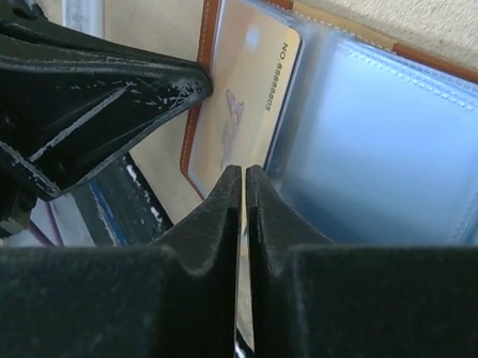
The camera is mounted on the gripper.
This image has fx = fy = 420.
- forward distance from the jaw tips along the approach axis to the golden tan credit card (centimeters): 4.3
- end effector lateral offset to the golden tan credit card (centimeters): right: 0.4
